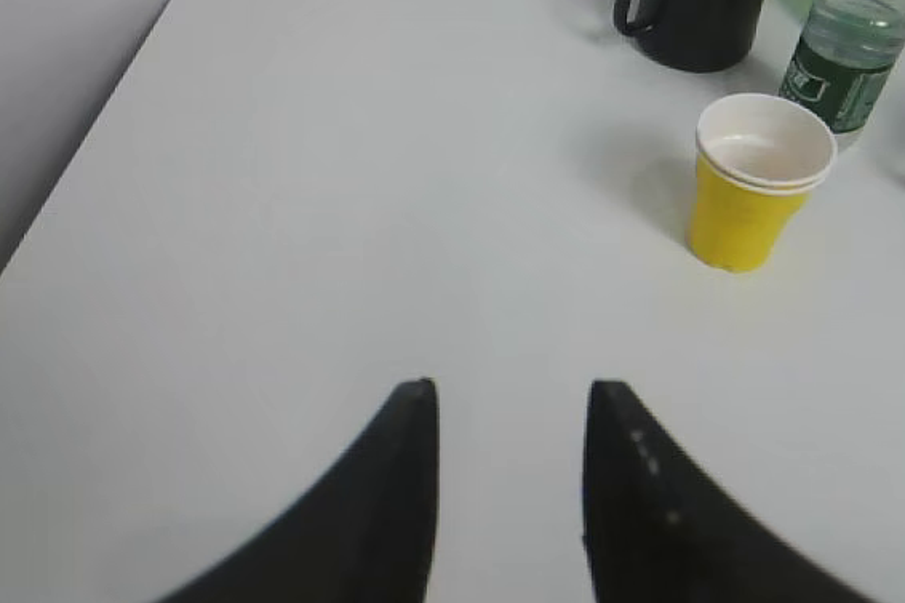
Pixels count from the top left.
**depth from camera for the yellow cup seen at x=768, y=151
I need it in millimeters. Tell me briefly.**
The z-distance from the camera to the yellow cup seen at x=768, y=151 is 438 mm.

